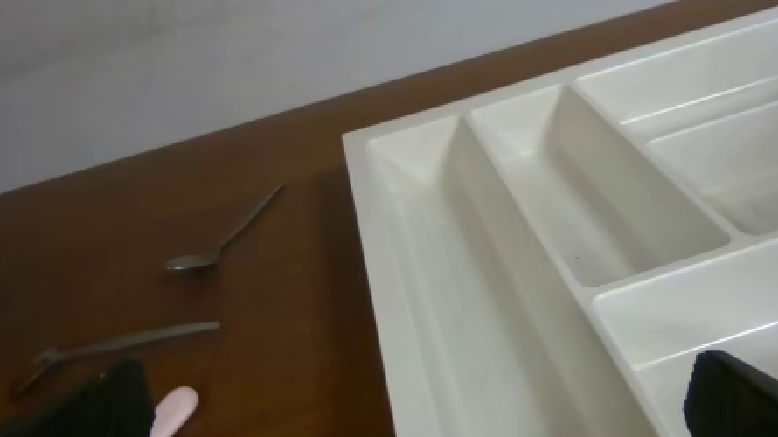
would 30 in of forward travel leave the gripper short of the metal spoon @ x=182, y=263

no

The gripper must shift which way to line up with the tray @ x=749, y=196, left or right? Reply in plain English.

Aligning the TCP with the tray @ x=749, y=196 requires a shift to the right.

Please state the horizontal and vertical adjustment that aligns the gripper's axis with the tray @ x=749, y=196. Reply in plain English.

The sideways and vertical offset from the gripper's axis to the tray @ x=749, y=196 is 8.1 in right and 3.7 in down.

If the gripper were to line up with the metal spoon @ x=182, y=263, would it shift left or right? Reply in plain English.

In this image, the metal spoon @ x=182, y=263 sits on the gripper's left.

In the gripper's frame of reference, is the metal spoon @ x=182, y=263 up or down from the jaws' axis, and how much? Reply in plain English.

The gripper's vertical error to the metal spoon @ x=182, y=263, expressed in its own frame, is 6.6 in down.

